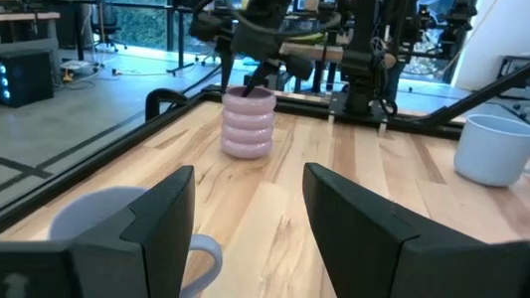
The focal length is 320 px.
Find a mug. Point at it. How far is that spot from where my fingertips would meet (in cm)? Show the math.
Where the fingertips would meet: pixel (248, 178), depth ≈ 11.0 cm
Mug: pixel (496, 139), depth ≈ 45.8 cm
Forward = object depth − fingertip depth = 45.8 − 11.0 = 34.8 cm
Right of the fingertips ≈ 39.1 cm
Down from the fingertips ≈ 0.6 cm
Distance = √(forward² + right² + down²) = √(34.8² + 39.1² + 0.6²) = 52.3 cm
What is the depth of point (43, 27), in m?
3.330
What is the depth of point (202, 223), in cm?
37.8
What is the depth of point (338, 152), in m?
0.577
